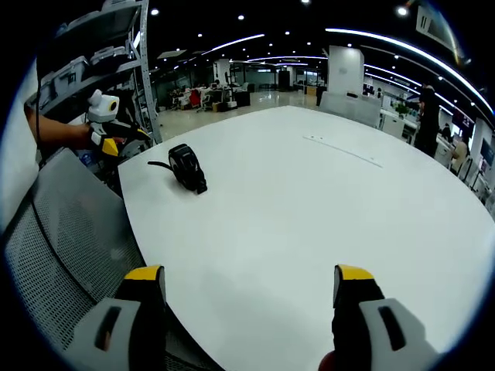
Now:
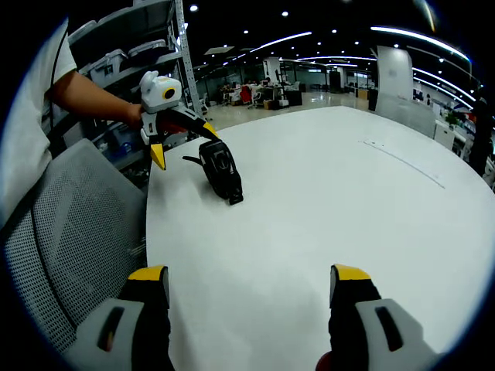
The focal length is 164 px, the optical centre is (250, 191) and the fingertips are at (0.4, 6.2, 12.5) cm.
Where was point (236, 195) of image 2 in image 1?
[202, 186]
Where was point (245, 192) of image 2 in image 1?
[208, 183]
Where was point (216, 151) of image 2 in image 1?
[184, 153]
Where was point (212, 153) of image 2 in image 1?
[181, 155]
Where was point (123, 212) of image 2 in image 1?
[106, 212]
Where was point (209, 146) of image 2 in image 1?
[178, 150]
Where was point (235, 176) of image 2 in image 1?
[199, 172]
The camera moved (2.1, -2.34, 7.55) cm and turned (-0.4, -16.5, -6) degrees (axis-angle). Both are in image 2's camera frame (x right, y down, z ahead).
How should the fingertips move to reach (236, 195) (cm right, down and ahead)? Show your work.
In image 1: (202, 186)
Lens distortion: too large to triangulate
Depth: about 25.6 cm
Right of the camera = (x - centre x) * depth / focal length = (236 - 250) * 25.6 / 164 = -2.2 cm
Down from the camera = (y - centre y) * depth / focal length = (195 - 191) * 25.6 / 164 = 0.6 cm
Offset = (right, down, depth) - fingertips = (-2.2, 0.6, 25.6) - (0.4, 6.2, 12.5) = (-2.6, -5.6, 13.1) cm
Between the fingers? no
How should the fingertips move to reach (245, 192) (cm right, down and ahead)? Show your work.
In image 1: (208, 183)
Lens distortion: too large to triangulate
Depth: about 27.6 cm
Right of the camera = (x - centre x) * depth / focal length = (245 - 250) * 27.6 / 164 = -0.8 cm
Down from the camera = (y - centre y) * depth / focal length = (192 - 191) * 27.6 / 164 = 0.2 cm
Offset = (right, down, depth) - fingertips = (-0.8, 0.2, 27.6) - (0.4, 6.2, 12.5) = (-1.2, -6.0, 15.1) cm
Between the fingers? no
